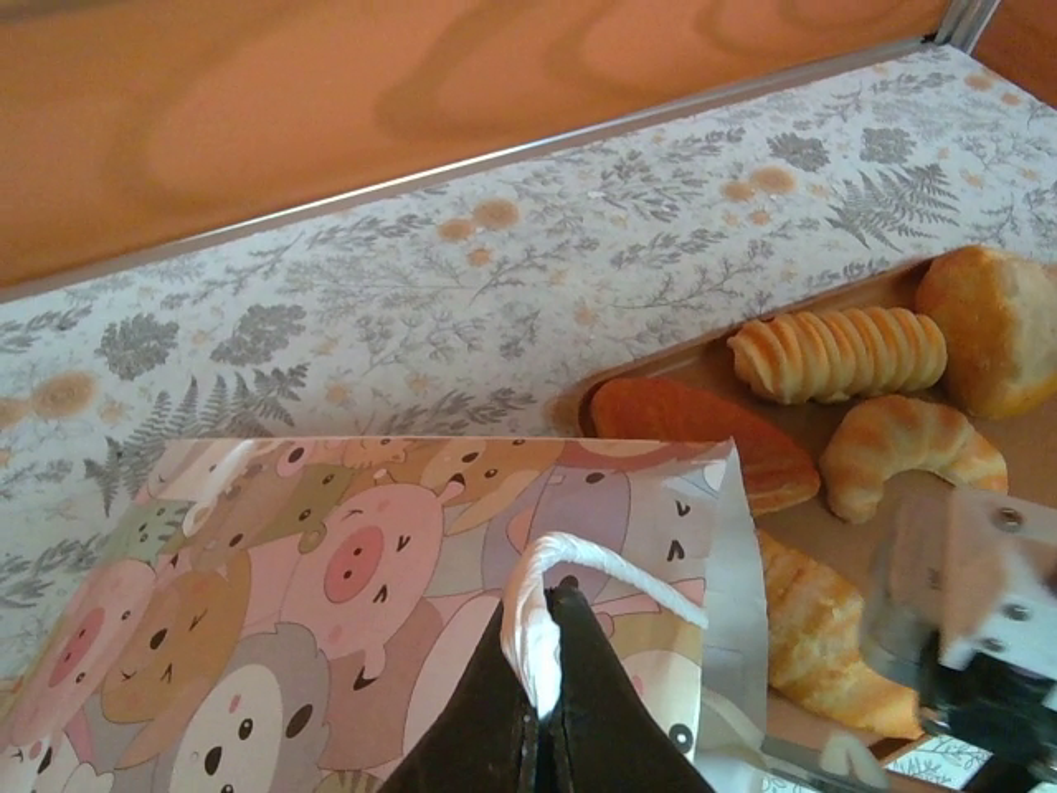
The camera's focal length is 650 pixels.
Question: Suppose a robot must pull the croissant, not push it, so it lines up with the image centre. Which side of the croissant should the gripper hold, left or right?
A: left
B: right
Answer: A

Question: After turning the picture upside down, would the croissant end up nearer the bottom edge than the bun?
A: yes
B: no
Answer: B

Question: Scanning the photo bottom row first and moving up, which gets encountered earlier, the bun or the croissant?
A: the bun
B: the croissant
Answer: B

